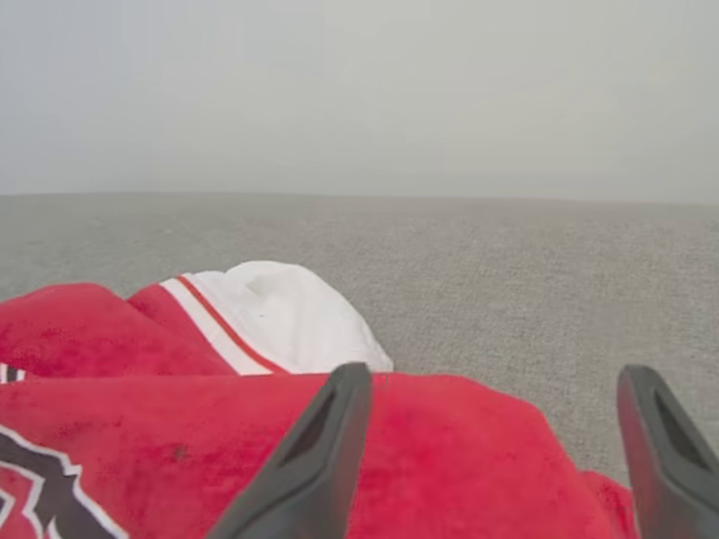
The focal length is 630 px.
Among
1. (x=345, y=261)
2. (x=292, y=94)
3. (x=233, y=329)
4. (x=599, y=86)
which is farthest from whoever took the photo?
(x=292, y=94)

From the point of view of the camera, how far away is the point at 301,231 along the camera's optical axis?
0.440 metres

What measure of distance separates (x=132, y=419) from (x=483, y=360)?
149 millimetres

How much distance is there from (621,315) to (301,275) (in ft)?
0.520

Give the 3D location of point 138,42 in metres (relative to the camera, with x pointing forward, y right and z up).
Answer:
(0.694, -0.219, 0.230)

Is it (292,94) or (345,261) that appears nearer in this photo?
(345,261)

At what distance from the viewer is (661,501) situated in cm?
7.7

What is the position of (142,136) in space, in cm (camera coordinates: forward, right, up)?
(76.5, -23.6, 14.8)

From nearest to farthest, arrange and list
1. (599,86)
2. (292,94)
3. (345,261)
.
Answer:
(345,261)
(599,86)
(292,94)

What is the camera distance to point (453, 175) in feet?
2.117

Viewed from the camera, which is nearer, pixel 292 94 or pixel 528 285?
pixel 528 285

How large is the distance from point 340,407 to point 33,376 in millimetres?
194

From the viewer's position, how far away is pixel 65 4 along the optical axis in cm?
70.0

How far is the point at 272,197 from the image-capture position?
50.6 cm

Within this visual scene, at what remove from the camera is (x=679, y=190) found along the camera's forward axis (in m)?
0.557

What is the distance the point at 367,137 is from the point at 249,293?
1.221ft

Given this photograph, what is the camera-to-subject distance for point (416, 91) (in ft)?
1.997

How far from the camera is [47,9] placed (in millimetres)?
712

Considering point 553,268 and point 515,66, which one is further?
point 515,66

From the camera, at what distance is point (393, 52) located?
1.959 feet

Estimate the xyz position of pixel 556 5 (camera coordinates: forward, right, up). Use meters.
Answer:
(0.518, 0.166, 0.225)

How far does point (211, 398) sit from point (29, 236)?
37.9cm

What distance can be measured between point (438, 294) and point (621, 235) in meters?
0.122
